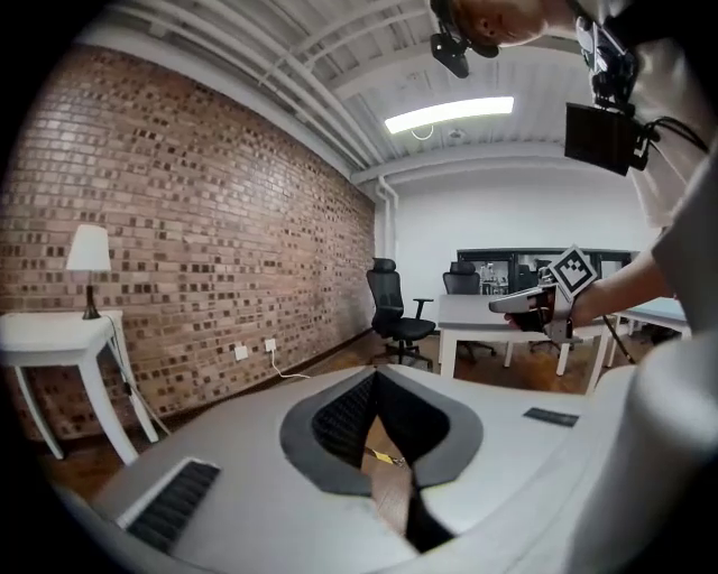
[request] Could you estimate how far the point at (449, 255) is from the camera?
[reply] Roughly 2332 millimeters.
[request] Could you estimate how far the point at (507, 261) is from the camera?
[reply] Roughly 2051 millimeters.
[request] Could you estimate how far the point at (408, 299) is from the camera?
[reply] Roughly 2610 millimeters.
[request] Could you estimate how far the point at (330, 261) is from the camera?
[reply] Roughly 1878 millimeters.
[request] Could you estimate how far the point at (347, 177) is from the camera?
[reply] Roughly 2114 millimeters.
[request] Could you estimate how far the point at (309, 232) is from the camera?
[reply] Roughly 1576 millimeters.
